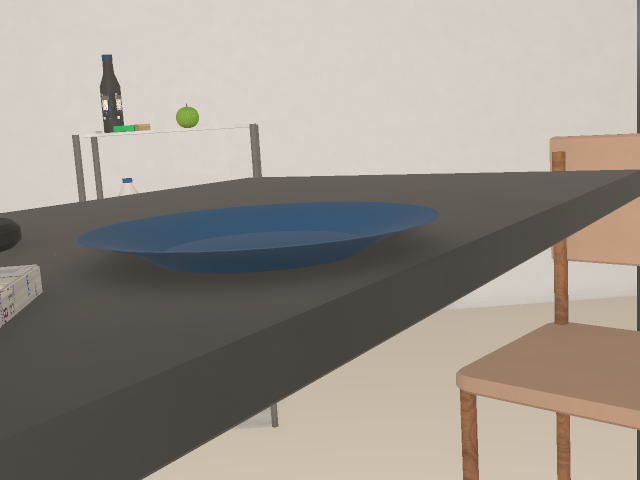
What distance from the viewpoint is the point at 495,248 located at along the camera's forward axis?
1.551ft

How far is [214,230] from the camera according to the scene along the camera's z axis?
20.07 inches

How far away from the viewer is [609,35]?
3.46 m

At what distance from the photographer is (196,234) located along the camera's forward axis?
0.50m

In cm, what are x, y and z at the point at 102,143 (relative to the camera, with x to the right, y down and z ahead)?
(-98.3, -43.6, 340.6)

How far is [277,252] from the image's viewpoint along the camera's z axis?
361 millimetres

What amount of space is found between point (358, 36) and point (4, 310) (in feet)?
10.64

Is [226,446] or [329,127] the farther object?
[329,127]

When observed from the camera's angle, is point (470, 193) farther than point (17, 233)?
Yes

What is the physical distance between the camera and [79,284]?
0.39 m

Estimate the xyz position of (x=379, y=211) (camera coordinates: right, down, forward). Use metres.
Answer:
(0.039, -0.019, 0.500)

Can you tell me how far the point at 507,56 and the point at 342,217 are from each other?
316.5cm

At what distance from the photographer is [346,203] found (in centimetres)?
53.3

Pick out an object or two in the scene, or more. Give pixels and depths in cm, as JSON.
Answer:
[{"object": "plate", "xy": [259, 234], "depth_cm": 50.2}]

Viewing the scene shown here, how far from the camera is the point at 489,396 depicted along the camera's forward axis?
126.8cm

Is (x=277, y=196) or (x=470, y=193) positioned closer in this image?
(x=470, y=193)

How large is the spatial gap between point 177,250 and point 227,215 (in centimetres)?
8.6

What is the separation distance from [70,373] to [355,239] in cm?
16.2
